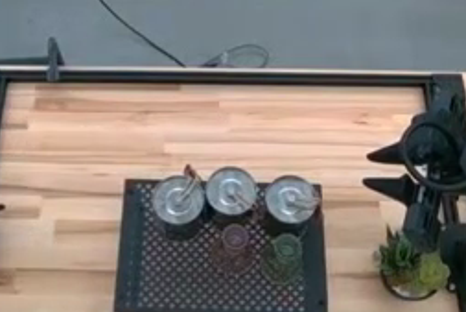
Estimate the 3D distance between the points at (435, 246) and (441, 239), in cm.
1.3
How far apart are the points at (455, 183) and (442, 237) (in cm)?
5.8
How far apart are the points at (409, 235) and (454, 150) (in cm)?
9.5
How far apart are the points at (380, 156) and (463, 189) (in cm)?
11.2
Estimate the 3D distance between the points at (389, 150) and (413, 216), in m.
0.110
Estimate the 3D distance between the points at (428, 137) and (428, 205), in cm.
7.4
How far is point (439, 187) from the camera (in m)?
0.620
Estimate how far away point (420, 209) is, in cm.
59.4
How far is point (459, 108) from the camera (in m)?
0.653
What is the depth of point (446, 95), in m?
0.648
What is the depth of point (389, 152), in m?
0.683
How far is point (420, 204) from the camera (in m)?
0.597
